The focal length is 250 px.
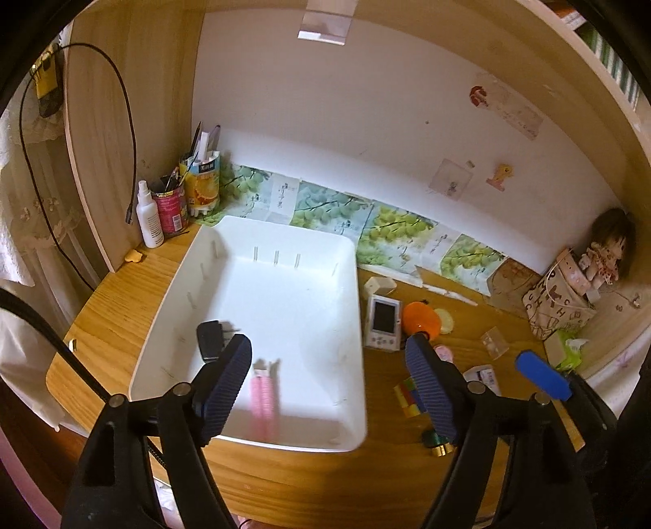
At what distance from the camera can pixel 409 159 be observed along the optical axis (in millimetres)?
414

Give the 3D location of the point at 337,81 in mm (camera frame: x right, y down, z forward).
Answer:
(19, -325, 338)

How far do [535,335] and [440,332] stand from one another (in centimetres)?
38.5

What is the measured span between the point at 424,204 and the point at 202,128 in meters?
0.50

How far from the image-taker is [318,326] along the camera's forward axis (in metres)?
0.38

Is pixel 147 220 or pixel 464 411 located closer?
pixel 464 411

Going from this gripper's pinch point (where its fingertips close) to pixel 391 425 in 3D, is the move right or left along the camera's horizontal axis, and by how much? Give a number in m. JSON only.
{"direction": "right", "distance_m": 0.090}

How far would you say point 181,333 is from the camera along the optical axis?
30.1cm

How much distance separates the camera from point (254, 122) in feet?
1.35

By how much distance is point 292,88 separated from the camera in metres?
0.35

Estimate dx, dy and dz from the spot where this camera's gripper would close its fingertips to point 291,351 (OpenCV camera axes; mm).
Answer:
(-49, 77, 210)

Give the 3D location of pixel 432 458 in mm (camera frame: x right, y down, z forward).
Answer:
(152, 269, 262)

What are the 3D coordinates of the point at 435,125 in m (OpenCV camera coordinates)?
(0.194, -0.261, 0.357)

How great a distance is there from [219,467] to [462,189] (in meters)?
0.60

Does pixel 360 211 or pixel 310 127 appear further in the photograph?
pixel 360 211

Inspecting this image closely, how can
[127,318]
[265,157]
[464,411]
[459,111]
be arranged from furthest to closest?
[265,157] → [459,111] → [127,318] → [464,411]

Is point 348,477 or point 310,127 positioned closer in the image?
point 348,477

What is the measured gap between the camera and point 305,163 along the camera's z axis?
1.504 feet

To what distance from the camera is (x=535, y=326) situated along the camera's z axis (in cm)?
48.6

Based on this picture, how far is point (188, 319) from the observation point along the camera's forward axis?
32.2cm

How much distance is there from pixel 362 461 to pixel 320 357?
16.2 cm

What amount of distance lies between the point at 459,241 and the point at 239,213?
1.637 ft

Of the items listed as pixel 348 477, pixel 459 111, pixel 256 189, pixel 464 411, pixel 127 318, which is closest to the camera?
pixel 464 411

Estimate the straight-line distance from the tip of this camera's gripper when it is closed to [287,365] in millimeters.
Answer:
222

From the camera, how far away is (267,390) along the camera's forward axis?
0.878 ft

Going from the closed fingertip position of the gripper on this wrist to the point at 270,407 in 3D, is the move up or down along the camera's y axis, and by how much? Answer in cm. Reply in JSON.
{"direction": "down", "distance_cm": 12.5}

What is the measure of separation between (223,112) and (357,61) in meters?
0.28
